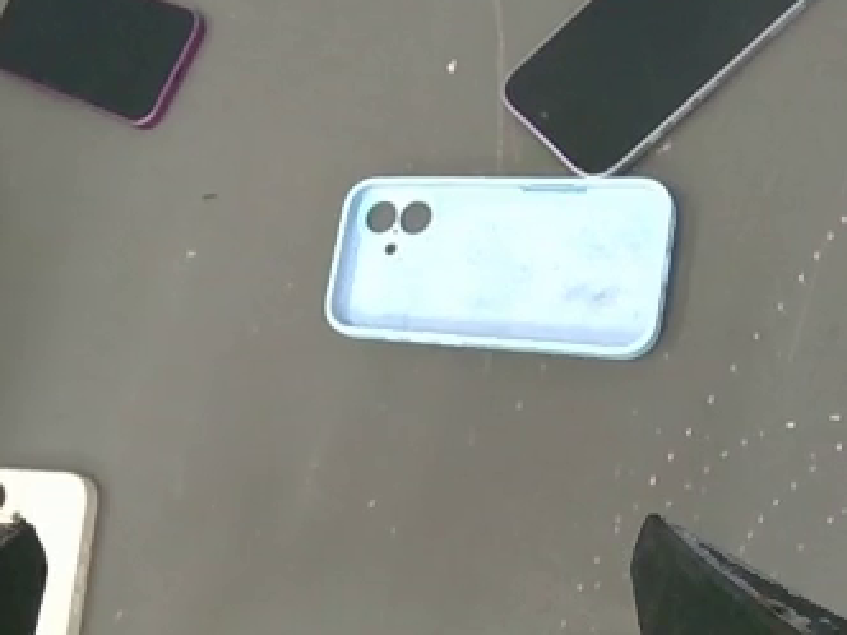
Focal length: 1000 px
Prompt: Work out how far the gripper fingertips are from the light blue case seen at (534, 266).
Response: about 0.307 metres

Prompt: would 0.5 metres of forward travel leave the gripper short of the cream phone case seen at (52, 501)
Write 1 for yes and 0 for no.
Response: 0

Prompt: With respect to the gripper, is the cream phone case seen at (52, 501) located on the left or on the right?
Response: left

